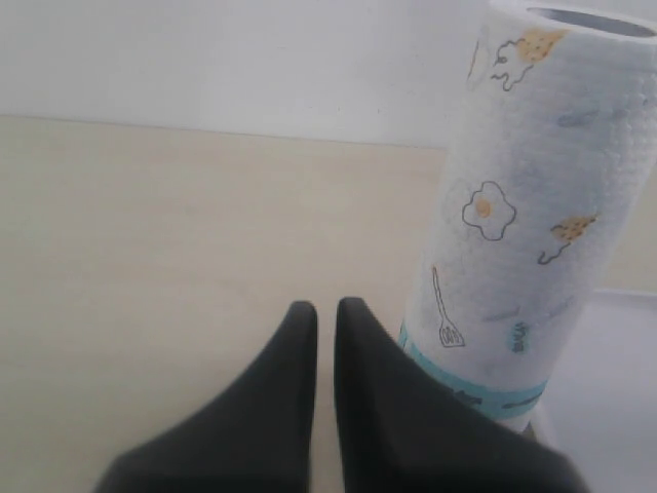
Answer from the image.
> Of the roll @ x=524, y=226 and the spot at pixel x=158, y=73, which sits deeper in the scene?
The spot at pixel x=158, y=73.
> How far is the spot at pixel x=399, y=125 from where the picture was taken? Measure in m. No need to be exact.
0.67 m.
> depth from camera for the spot at pixel x=150, y=324
Measure in m. No need to be exact.
0.36 m.
